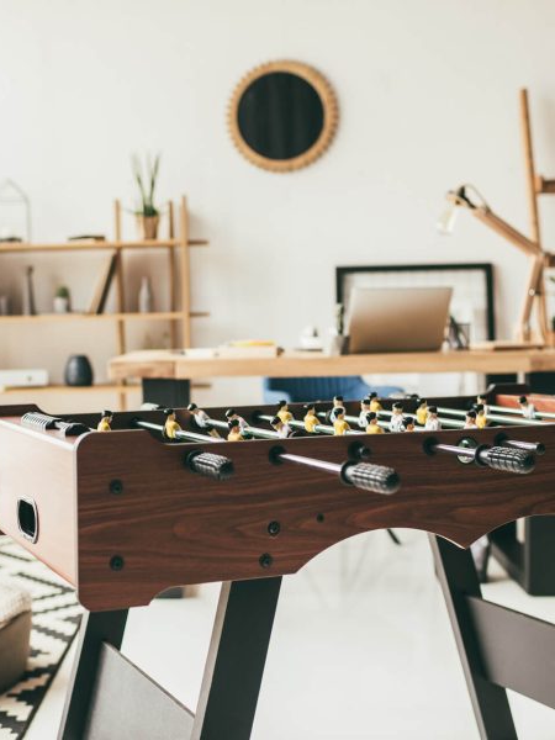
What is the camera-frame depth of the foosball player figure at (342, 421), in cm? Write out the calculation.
Edges: (338, 407), (342, 435)
Real size across the view ≈ 5.0 cm
Apparent size = √((342 − 338)² + (435 − 407)²) = 28 px
Focal length ≈ 910 px
Distance = focal length × real size ÷ apparent size = 910 × 5.0 ÷ 28 = 162.5 cm
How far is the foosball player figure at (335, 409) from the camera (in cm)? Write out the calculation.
Edges: (338, 395), (331, 423)
Real size across the view ≈ 5.9 cm
Apparent size = √((338 − 331)² + (423 − 395)²) = 29 px
Distance = focal length × real size ÷ apparent size = 910 × 5.9 ÷ 29 = 185.1 cm
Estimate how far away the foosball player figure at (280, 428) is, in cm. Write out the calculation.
Edges: (274, 417), (288, 437)
Real size across the view ≈ 4.9 cm
Apparent size = √((288 − 274)² + (437 − 417)²) = 24 px
Distance = focal length × real size ÷ apparent size = 910 × 4.9 ÷ 24 = 185.8 cm
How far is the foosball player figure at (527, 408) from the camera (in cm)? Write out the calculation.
Edges: (524, 395), (530, 419)
Real size across the view ≈ 5.1 cm
Apparent size = √((530 − 524)² + (419 − 395)²) = 25 px
Distance = focal length × real size ÷ apparent size = 910 × 5.1 ÷ 25 = 185.6 cm
